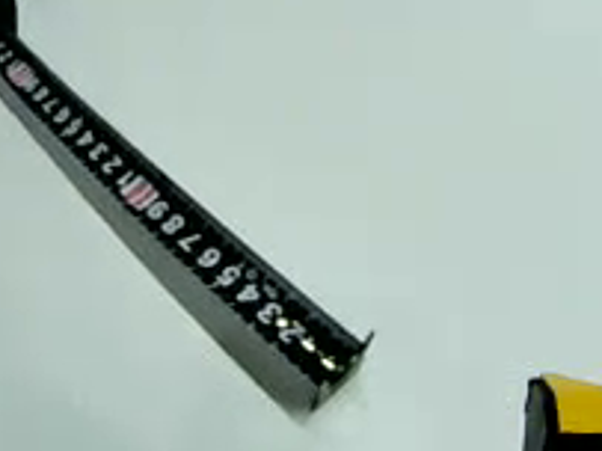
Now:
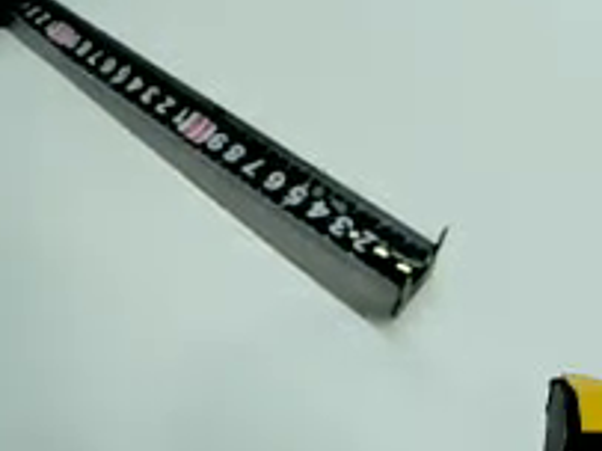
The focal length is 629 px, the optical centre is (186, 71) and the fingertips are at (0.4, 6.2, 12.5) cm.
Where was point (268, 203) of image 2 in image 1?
[199, 282]
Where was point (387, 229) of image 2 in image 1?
[315, 322]
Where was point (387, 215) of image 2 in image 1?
[316, 307]
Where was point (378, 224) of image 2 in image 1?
[307, 315]
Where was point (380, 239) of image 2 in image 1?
[308, 331]
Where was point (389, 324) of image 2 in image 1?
[309, 418]
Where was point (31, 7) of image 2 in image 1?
out of view
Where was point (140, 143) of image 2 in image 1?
[85, 202]
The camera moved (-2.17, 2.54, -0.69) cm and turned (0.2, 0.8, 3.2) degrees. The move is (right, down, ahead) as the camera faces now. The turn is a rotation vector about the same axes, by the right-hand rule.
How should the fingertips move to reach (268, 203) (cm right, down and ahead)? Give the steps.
In image 1: (199, 282)
Lens distortion: small
Corrected for the turn = (199, 282) rotated by (-0.2, -0.8, -3.2) degrees = (202, 284)
Shift in y = 284 - 203 = 81 px
Pixels from centre = 284 - 71 = 213 px
Depth = (focal length × move down - pixels from centre × move ahead) / shift = (629 × 2.54 - 213 × (-0.69)) / 81 = (1597.66 - (-146.97)) / 81 = 1744.63 / 81 = 21.5 cm
Right of the camera = (x - centre x) × depth / focal length = (268 - 186) × 21.5 / 629 = 2.8 cm
Down from the camera = (y - centre y) × depth / focal length = (203 - 71) × 21.5 / 629 = 4.5 cm
From the fingertips = (right, down, depth) - fingertips = (2.8, 4.5, 21.5) - (0.4, 6.2, 12.5) = (2.4, -1.7, 9.0) cm
If I closed now, would that point be between the fingertips? no
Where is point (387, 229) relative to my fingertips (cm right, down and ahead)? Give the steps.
In image 1: (315, 322)
Lens distortion: too large to triangulate
Depth ≈ 19.0 cm
Right of the camera ≈ 6.4 cm
Down from the camera ≈ 5.1 cm
From the fingertips = (right, down, depth) - fingertips = (6.4, 5.1, 19.0) - (0.4, 6.2, 12.5) = (6.0, -1.1, 6.5) cm
If I closed now, would that point be between the fingertips? no
